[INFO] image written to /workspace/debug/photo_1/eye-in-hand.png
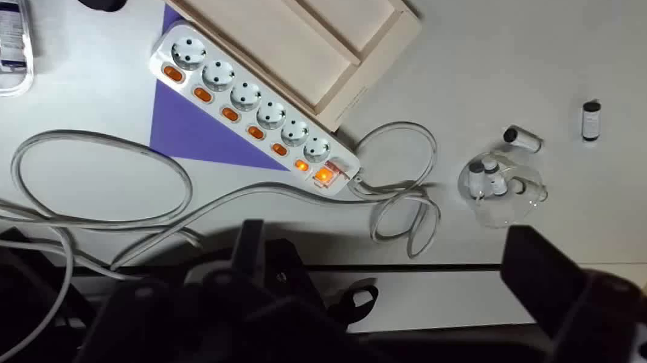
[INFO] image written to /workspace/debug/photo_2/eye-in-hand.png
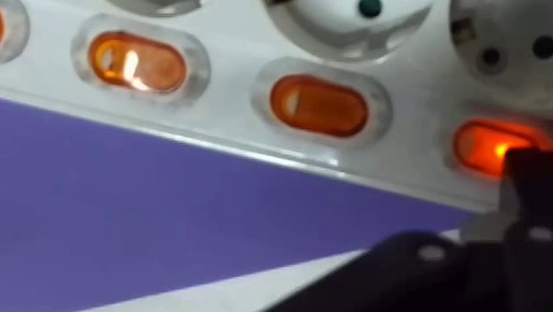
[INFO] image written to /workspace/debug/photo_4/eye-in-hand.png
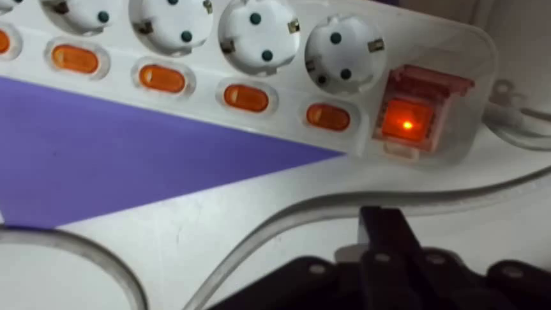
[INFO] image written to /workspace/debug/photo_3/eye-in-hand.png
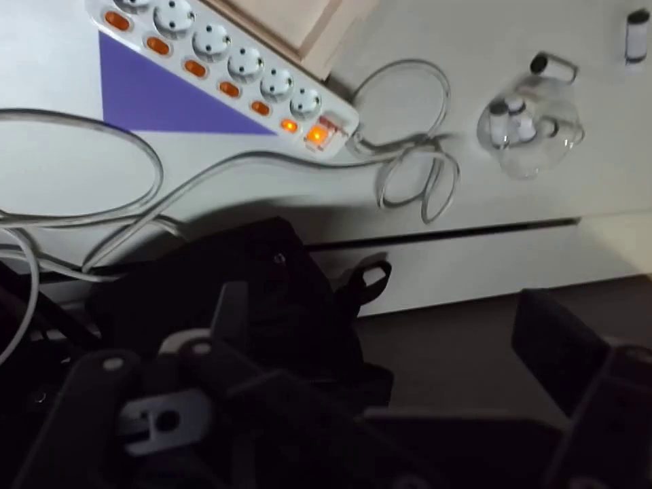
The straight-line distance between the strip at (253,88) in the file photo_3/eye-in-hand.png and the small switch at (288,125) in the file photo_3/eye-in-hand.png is 6.3 cm.
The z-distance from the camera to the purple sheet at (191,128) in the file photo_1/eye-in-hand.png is 59.5 cm.
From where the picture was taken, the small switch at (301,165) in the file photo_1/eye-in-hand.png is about 62.7 cm away.
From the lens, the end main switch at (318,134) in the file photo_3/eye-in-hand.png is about 59.9 cm away.
